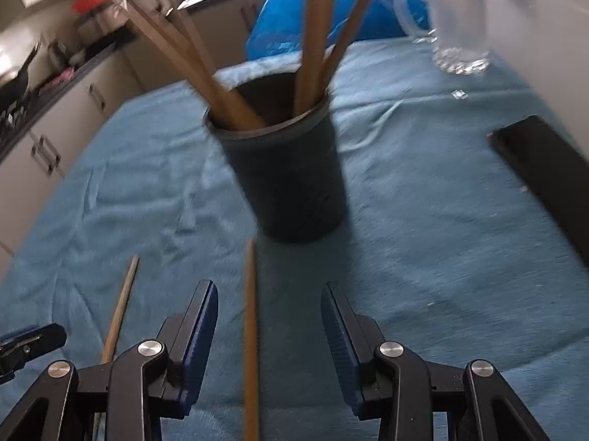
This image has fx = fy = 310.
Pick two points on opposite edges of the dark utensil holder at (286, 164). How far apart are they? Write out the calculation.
Real size ≈ 12.2 cm
Edges: (249, 81), (330, 231)
Size in pixels = sqrt((330 - 249)^2 + (231 - 81)^2) = 170 px
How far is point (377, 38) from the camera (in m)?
0.484
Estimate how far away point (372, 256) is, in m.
0.202
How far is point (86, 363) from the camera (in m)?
0.206
